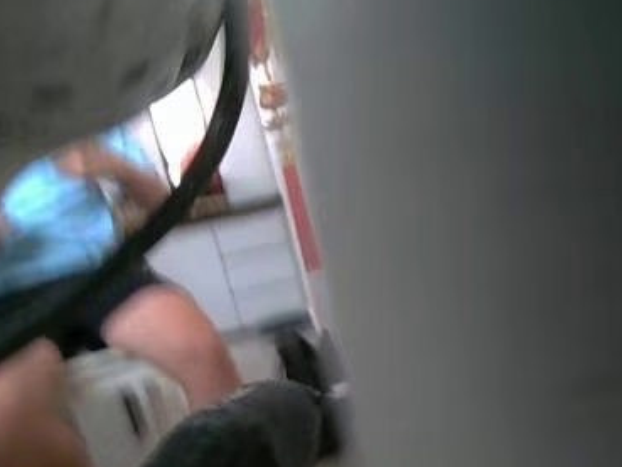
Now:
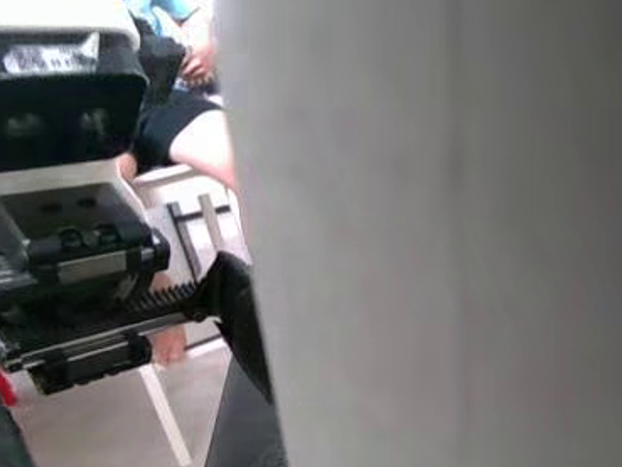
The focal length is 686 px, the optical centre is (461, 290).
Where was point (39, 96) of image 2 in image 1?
out of view
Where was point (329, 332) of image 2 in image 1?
out of view
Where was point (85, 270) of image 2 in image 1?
out of view
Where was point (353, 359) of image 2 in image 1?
out of view
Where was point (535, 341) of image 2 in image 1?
out of view
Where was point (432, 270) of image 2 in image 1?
out of view
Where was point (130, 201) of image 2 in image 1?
out of view
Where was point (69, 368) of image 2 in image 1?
out of view
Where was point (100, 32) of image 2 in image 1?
out of view
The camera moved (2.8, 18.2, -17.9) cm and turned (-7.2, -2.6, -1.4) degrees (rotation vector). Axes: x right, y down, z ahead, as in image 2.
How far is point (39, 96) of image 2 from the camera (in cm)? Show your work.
In image 1: out of view, so can't triangulate
Depth by eye ≈ 17.0 cm
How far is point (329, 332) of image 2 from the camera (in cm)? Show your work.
In image 1: out of view, so can't triangulate
Depth by eye ≈ 5.4 cm
